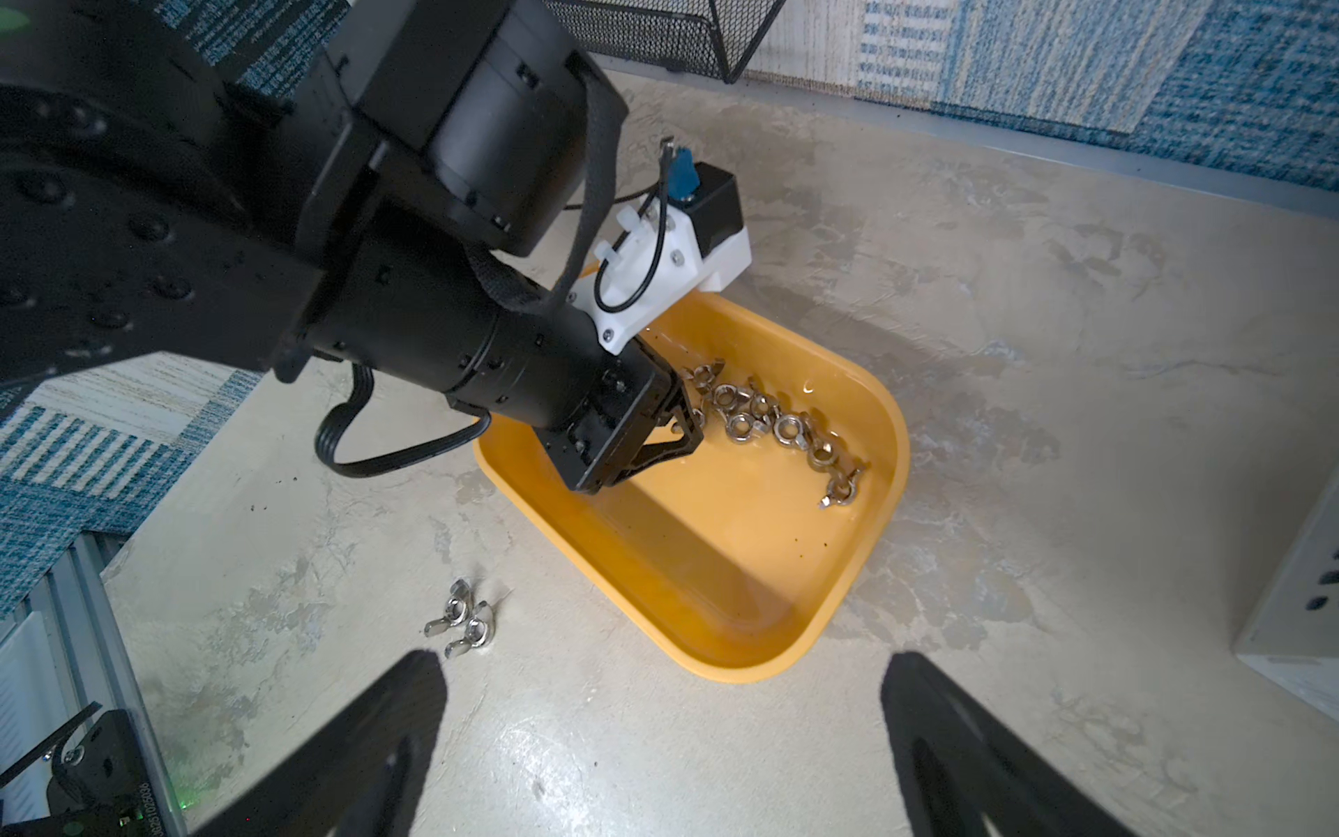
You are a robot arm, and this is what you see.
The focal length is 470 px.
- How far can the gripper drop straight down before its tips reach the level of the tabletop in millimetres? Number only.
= 201
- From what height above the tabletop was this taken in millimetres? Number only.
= 304
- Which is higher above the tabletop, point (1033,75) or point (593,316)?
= point (593,316)
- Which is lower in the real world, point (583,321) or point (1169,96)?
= point (1169,96)
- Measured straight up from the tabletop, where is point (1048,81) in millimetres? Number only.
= 18
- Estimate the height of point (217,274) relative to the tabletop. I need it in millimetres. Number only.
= 252
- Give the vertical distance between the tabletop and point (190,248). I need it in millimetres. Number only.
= 258
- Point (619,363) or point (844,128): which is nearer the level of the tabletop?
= point (844,128)
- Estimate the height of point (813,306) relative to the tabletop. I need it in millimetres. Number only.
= 0
